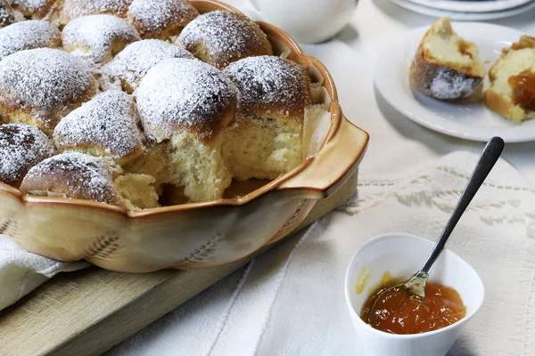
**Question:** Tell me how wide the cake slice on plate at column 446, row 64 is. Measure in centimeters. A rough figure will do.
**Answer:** 6

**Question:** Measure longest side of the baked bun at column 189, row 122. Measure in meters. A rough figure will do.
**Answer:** 0.08

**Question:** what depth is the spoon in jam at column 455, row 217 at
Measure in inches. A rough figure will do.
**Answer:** 20

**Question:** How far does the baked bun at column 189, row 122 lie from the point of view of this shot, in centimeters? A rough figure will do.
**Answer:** 49

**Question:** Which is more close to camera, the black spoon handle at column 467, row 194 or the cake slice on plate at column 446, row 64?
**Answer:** black spoon handle

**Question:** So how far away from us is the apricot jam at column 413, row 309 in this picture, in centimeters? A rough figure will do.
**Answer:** 48

